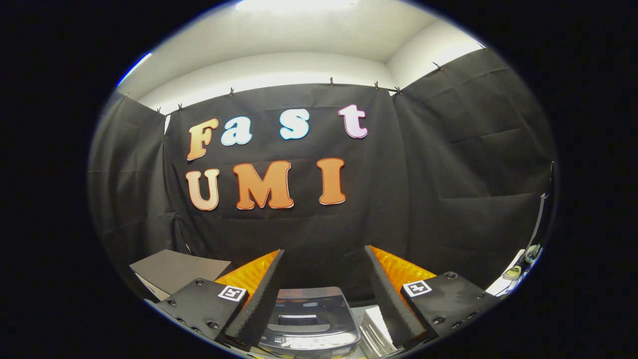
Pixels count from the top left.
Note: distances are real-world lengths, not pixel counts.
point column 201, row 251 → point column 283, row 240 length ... 0.80 m
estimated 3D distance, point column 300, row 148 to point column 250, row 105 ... 0.58 m
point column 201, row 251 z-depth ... 0.97 m
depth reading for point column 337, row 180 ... 0.98 m
